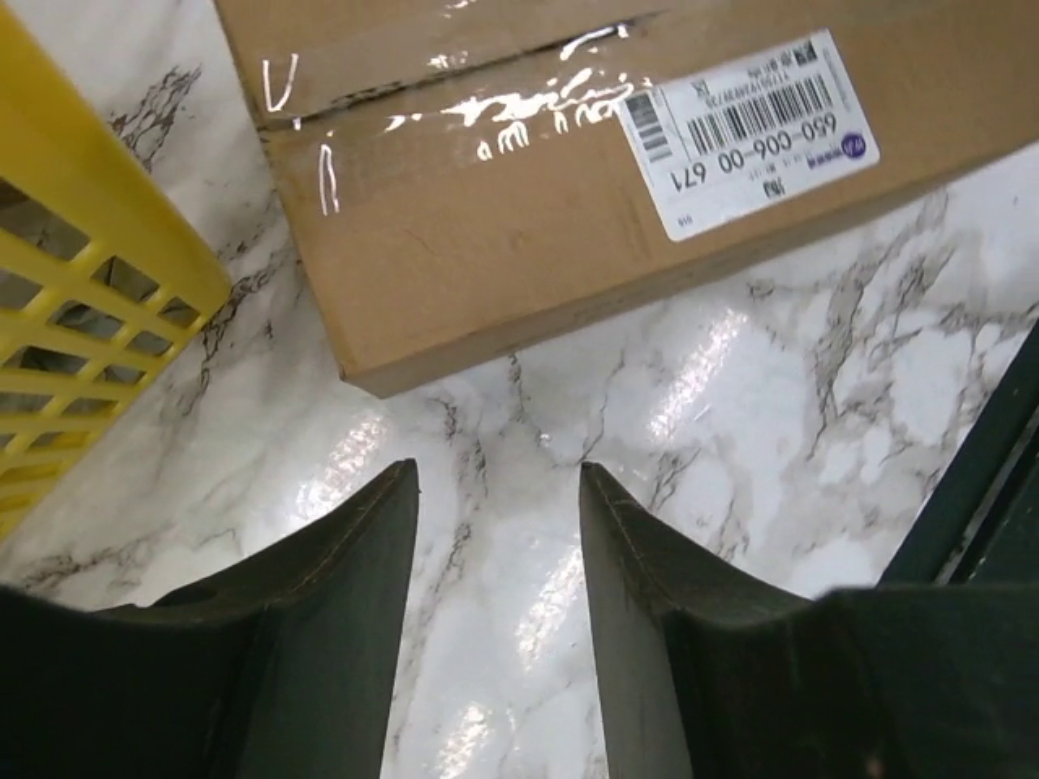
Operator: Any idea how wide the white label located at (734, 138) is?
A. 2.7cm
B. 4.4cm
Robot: B. 4.4cm
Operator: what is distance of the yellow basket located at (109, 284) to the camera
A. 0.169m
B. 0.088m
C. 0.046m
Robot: A. 0.169m
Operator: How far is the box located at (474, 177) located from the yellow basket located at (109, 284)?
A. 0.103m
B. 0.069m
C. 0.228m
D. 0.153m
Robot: A. 0.103m
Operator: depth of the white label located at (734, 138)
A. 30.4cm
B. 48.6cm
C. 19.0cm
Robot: C. 19.0cm
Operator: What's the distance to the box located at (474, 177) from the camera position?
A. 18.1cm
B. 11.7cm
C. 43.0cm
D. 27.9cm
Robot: A. 18.1cm
